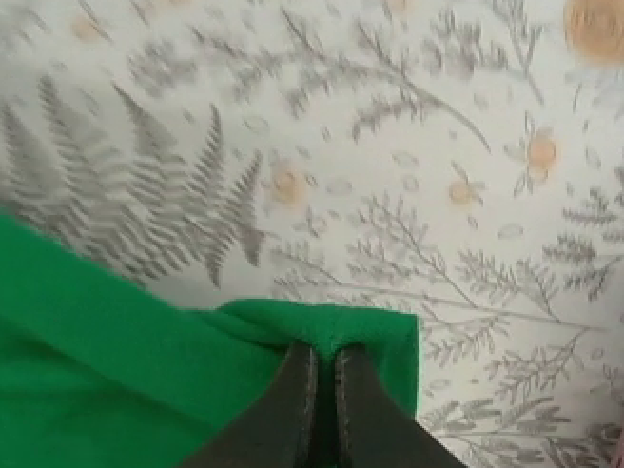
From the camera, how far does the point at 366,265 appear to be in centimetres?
33.2

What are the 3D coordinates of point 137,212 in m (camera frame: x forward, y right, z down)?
(0.326, -0.075, -0.009)

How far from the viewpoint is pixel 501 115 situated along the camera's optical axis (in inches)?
13.19

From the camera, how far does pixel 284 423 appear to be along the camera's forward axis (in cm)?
9.7

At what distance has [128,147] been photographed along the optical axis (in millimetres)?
325

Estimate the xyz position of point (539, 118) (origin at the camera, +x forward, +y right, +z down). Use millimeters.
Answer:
(336, 103, -52)

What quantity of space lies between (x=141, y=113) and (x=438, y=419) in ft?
0.619

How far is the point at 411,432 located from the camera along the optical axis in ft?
0.304

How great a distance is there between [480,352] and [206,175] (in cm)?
14.6

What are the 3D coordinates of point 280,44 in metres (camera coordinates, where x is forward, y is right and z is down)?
(0.329, -0.013, -0.082)

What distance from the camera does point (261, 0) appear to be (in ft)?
1.078

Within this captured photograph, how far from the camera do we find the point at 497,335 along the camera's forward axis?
336 mm

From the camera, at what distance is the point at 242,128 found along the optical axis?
0.328 meters

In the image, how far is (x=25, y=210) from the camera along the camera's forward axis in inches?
12.71

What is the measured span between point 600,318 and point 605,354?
1.7 centimetres

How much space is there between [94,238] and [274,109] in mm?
96

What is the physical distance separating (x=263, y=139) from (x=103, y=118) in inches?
2.71

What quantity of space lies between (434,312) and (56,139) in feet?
0.595
